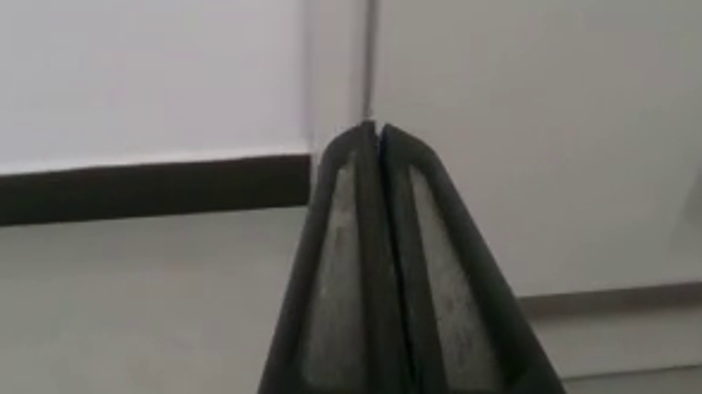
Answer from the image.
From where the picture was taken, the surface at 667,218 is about 510 millimetres away.
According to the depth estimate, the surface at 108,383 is 580 millimetres from the camera.
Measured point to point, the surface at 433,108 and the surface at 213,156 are 306 millimetres apart.
